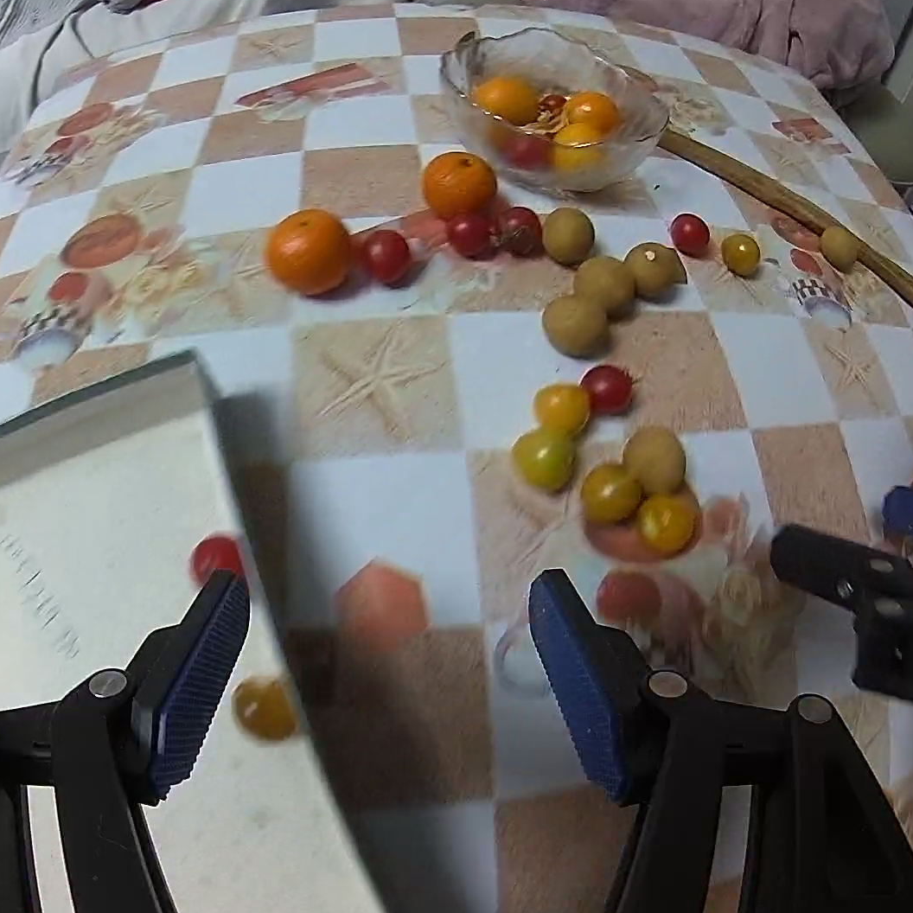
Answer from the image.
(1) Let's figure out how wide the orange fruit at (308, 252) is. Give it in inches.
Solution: 1.4 inches wide.
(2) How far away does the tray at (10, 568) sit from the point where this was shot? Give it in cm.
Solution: Its depth is about 17.6 centimetres.
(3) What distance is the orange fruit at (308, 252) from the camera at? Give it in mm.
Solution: Roughly 206 millimetres.
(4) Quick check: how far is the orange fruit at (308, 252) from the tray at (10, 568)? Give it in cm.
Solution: Estimated: 18.2 centimetres.
